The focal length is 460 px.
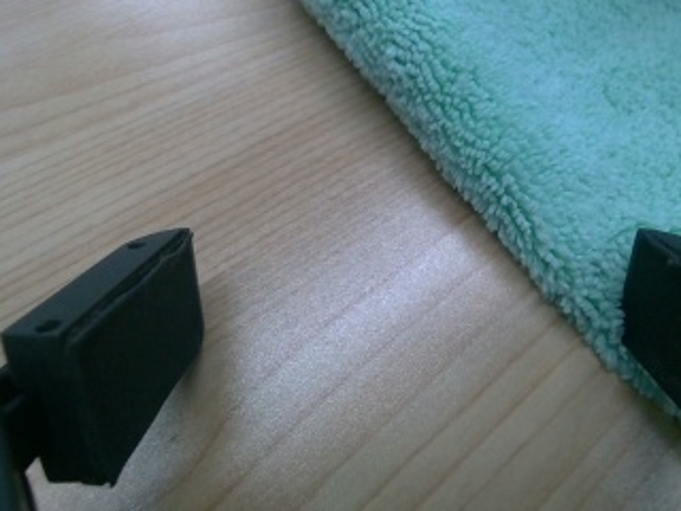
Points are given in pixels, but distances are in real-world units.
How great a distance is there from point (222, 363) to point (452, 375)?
4.8cm

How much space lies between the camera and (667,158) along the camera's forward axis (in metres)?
0.100

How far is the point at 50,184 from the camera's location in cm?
11.8

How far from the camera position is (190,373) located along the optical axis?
3.84 inches

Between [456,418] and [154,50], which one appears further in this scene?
[154,50]

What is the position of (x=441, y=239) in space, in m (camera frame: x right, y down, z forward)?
(0.024, -0.004, 0.107)

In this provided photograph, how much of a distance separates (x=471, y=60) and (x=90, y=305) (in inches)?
3.51

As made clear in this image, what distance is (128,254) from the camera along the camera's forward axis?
7.9 centimetres

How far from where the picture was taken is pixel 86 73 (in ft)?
0.435

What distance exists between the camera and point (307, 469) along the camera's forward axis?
0.292 ft

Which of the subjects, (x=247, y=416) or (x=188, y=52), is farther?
(x=188, y=52)

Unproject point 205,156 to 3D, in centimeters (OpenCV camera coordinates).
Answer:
(-3.4, -2.5, 11.9)

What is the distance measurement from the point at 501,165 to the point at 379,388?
53 mm

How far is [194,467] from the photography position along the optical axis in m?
0.090

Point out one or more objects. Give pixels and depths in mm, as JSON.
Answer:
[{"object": "towel", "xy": [622, 137], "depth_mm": 102}]

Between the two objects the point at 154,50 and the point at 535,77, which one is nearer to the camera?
the point at 535,77

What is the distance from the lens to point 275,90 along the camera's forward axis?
0.128 m

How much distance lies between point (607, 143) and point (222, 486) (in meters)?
0.109
